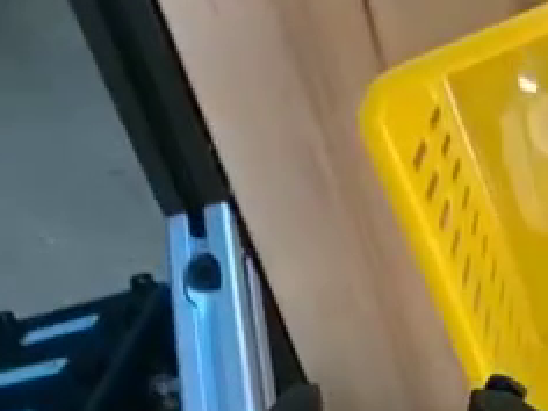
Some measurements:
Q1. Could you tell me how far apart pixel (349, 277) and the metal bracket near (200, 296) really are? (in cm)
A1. Approx. 4.3 cm

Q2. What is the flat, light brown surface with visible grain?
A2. A wooden tabletop

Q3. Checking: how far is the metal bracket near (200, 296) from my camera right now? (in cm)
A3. Approx. 20.8 cm

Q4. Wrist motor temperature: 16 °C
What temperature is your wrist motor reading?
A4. 16 °C

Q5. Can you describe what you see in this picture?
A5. A yellow plastic basket sits on a light wooden surface, with a silver metal piece and black frame along the surface's edge and a grey area beyond it.

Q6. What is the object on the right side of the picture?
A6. It is a plastic basket with slotted holes in its side.

